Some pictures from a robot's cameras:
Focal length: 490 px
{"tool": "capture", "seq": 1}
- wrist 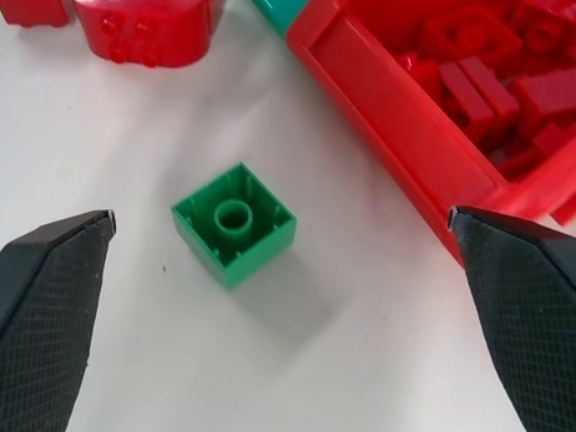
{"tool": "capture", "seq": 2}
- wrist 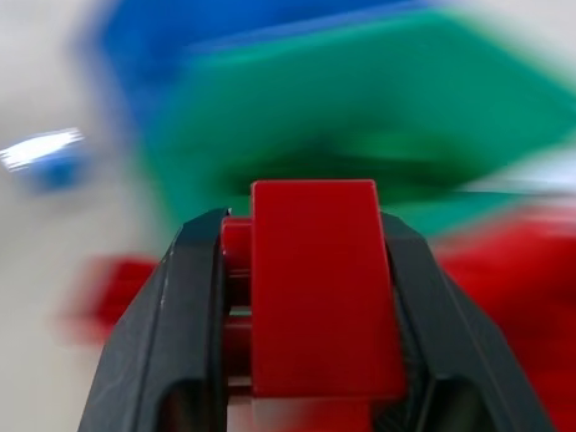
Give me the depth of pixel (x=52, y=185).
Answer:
0.271 metres
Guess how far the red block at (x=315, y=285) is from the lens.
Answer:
0.070 metres
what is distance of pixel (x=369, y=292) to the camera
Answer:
0.069 metres
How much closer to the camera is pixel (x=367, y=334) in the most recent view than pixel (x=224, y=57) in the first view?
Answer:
0.180 metres
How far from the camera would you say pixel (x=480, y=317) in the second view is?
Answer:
0.066 metres
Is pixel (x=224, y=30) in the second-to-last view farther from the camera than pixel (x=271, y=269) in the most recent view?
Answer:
Yep
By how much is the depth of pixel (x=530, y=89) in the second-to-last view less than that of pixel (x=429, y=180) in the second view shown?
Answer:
0.044 metres
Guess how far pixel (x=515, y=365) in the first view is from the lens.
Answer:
0.083 metres
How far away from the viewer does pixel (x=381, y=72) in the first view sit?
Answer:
0.191 metres
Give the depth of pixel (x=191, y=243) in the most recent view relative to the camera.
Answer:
0.076 metres
